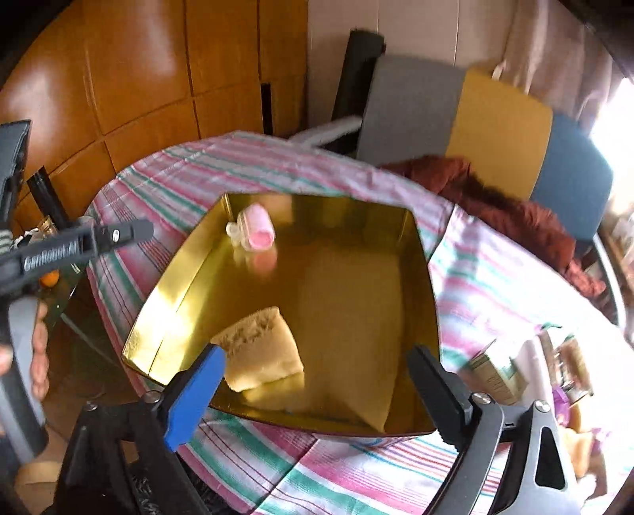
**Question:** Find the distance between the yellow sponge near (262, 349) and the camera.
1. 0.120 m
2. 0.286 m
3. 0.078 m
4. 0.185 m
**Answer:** 4

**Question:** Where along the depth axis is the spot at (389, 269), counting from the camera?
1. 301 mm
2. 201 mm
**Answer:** 1

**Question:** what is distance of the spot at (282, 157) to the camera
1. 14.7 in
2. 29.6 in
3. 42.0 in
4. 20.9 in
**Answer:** 4

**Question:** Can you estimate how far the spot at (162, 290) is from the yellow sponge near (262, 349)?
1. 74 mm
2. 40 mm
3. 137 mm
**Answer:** 3

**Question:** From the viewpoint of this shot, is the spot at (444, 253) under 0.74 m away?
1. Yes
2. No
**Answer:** 1

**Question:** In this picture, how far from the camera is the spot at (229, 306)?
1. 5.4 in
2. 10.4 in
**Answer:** 2

